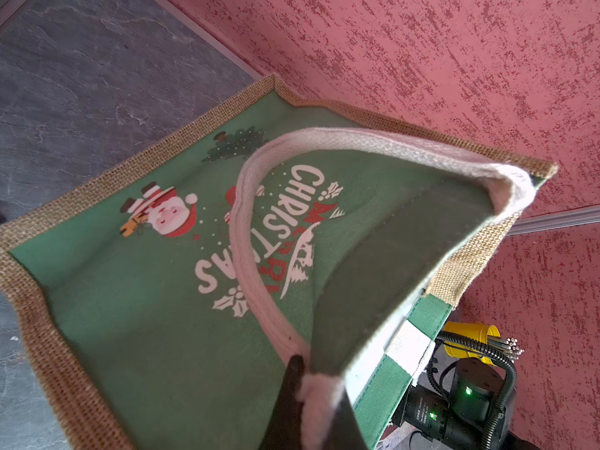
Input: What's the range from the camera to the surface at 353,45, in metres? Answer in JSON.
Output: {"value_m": 0.443}
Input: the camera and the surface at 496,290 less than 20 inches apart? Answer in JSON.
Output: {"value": false}
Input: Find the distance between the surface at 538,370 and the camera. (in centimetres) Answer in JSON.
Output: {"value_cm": 63.6}
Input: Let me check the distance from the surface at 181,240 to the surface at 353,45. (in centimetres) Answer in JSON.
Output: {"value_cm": 43.8}
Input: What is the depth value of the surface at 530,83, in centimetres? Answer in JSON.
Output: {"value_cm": 41.2}
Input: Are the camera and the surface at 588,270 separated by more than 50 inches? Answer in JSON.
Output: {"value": false}
